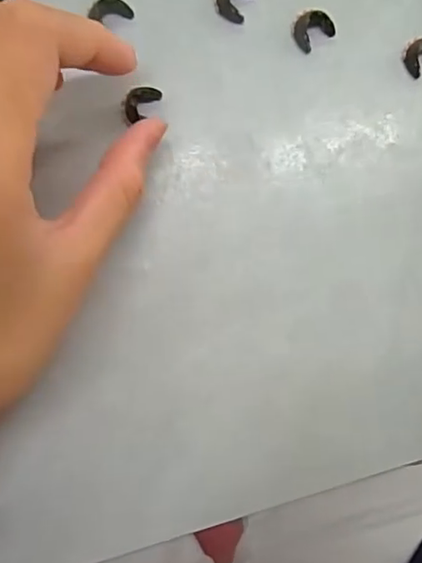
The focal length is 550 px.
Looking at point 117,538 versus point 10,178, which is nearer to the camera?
point 10,178

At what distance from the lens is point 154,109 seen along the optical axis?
0.681 ft

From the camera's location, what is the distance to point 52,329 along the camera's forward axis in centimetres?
17.2

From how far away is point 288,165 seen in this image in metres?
0.211

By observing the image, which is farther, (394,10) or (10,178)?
(394,10)

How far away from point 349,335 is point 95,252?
0.101 metres

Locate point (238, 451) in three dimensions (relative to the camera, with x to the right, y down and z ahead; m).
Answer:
(0.011, 0.064, 0.207)

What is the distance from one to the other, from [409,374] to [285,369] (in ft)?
0.164

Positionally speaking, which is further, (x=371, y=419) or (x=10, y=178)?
(x=371, y=419)

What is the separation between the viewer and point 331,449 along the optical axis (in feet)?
0.686

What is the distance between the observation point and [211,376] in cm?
20.7

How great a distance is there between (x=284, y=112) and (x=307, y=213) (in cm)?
4.1

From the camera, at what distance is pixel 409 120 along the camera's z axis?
215mm

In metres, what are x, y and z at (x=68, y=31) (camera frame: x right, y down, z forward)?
(-0.037, -0.065, 0.147)

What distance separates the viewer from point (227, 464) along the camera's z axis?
8.15 inches

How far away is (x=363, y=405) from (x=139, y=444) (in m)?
0.086

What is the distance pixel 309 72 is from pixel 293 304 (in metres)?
0.092

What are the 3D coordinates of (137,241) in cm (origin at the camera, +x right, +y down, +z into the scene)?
(-2.7, -1.5, 20.6)

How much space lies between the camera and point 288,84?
21.3 cm

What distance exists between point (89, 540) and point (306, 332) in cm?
10.7

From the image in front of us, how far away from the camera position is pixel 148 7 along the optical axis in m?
0.209
